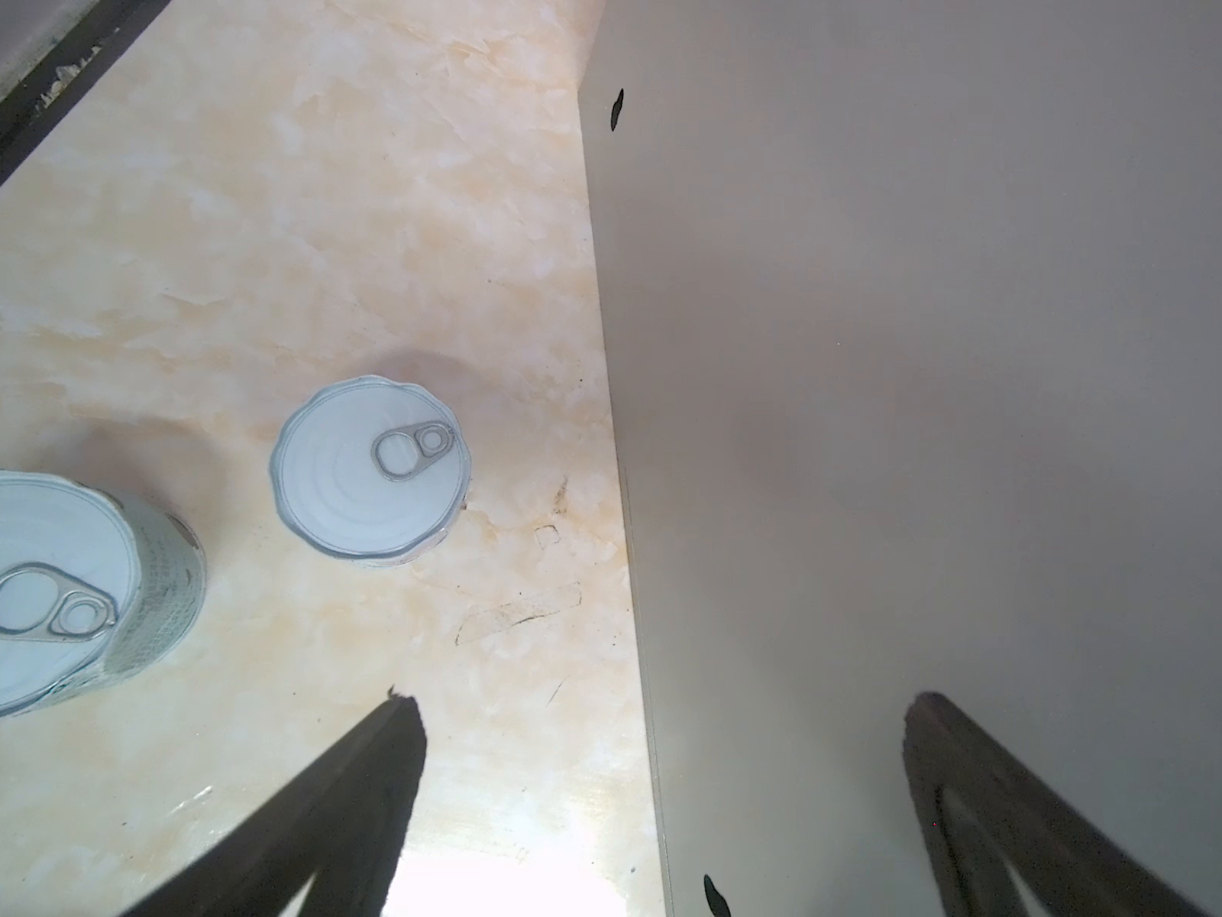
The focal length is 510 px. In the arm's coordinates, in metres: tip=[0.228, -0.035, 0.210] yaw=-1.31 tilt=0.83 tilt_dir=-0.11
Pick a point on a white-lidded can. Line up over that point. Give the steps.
White-lidded can: at (57, 571)
Spot straight below the gripper: (513, 646)
Offset right in the picture ≈ -0.157 m
Offset up in the picture ≈ 0.031 m
Picture right, in the arm's axes = (cos(yaw), sin(yaw)) = (cos(-1.31), sin(-1.31)) = (0.258, -0.966)
Picture up, in the arm's axes = (-sin(yaw), cos(yaw)) = (0.966, 0.258)
Move = offset right × picture right + offset up × picture up = -0.157 × (0.258, -0.966) + 0.031 × (0.966, 0.258) = (-0.011, 0.160) m
Goal = tip + move = (0.228, -0.035) + (-0.011, 0.160) = (0.217, 0.125) m
Distance to move = √((-0.011)² + 0.160²) = 0.160 m
Lined up before moving (within 0.02 m)? 0.160 ≥ 0.02, so no
